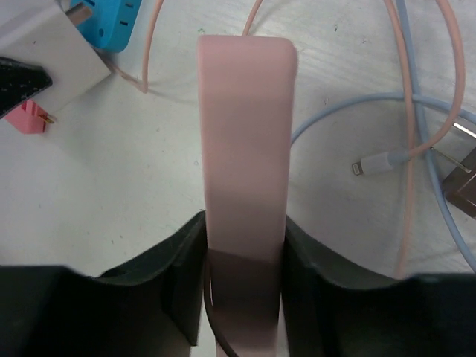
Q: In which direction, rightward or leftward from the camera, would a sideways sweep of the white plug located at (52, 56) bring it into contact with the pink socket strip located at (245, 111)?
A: Rightward.
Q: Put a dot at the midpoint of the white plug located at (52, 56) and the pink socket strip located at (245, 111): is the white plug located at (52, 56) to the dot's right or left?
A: Left.
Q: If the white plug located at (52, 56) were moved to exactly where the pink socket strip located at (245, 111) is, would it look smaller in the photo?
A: No.
